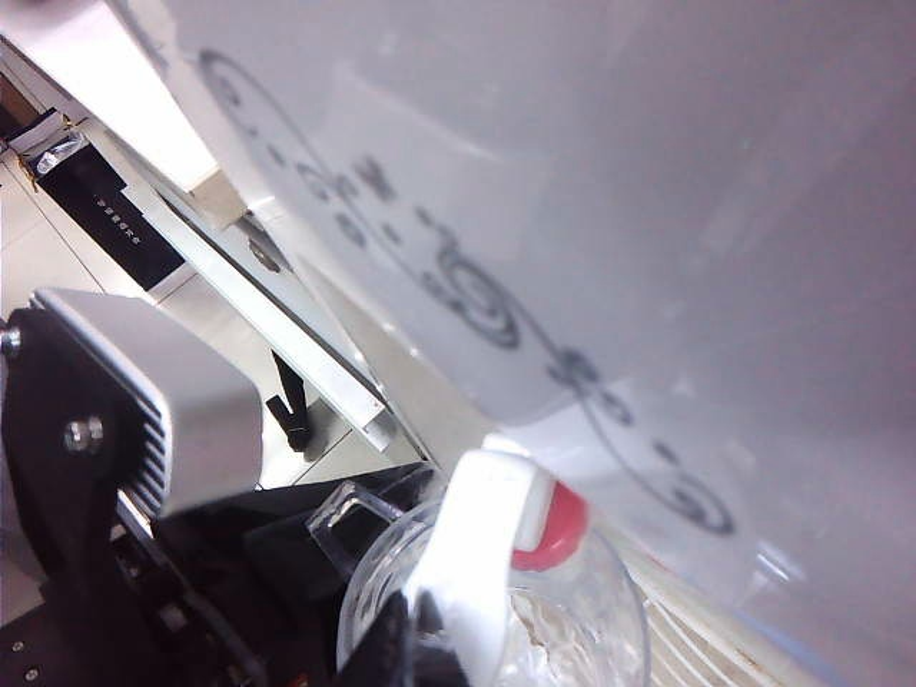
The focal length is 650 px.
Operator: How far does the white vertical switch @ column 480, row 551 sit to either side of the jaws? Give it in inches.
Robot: right by 0.4
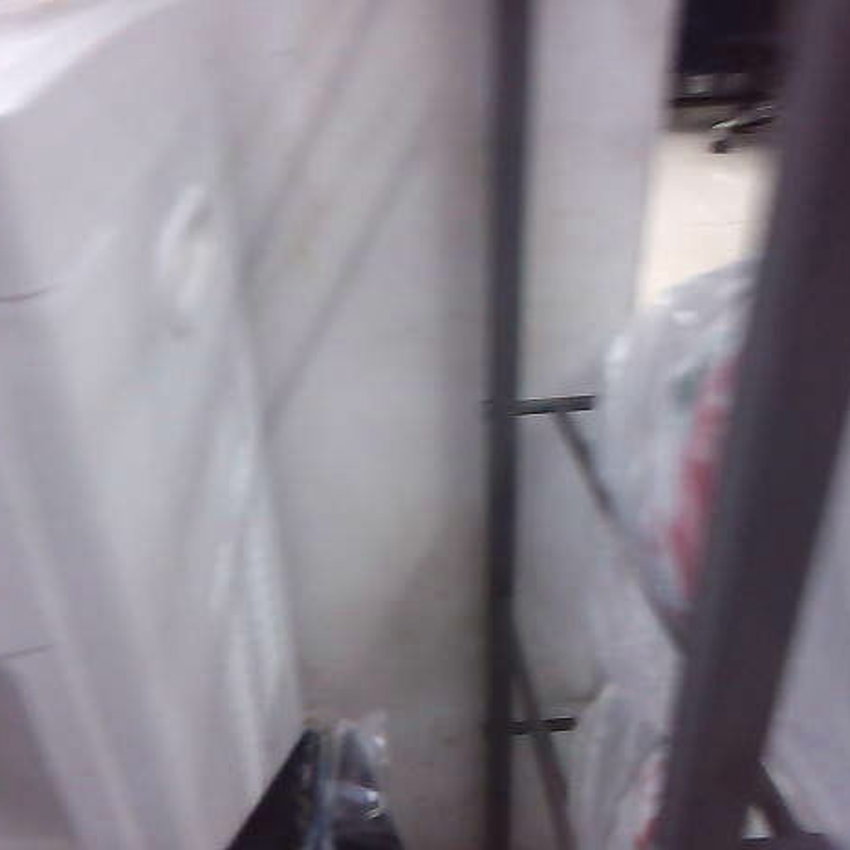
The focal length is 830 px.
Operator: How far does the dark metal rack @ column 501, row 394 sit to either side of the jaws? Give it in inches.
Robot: right by 2.6
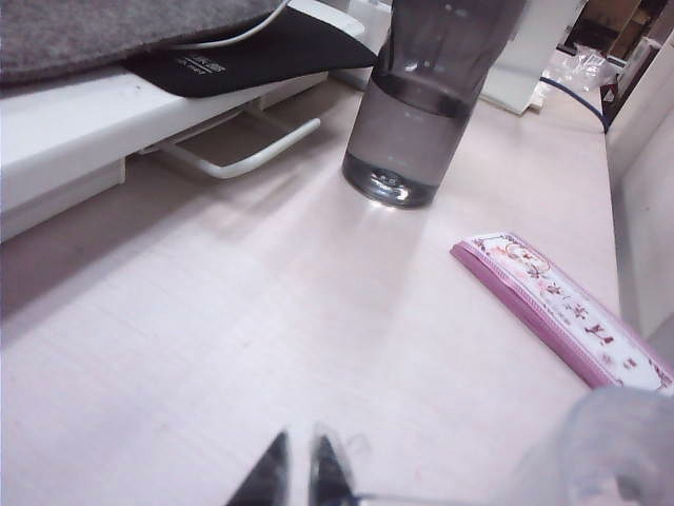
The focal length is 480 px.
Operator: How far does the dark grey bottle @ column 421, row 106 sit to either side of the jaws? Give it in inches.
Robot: right by 2.1
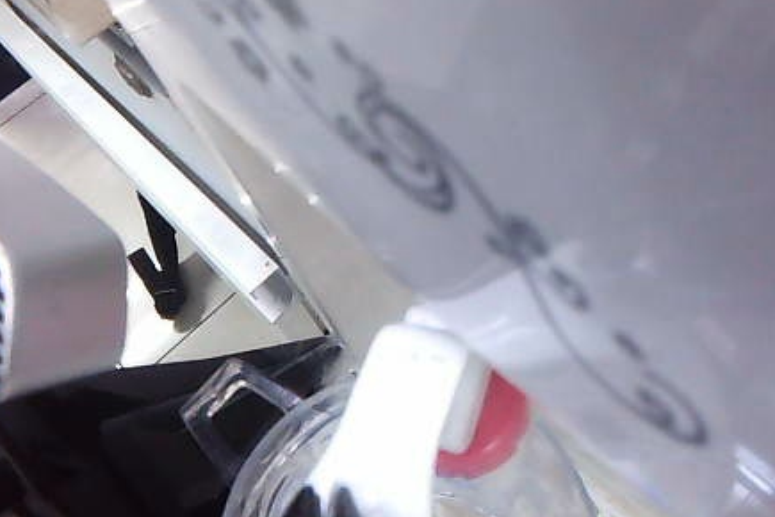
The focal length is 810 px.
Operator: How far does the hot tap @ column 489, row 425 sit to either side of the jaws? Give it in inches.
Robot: right by 0.9
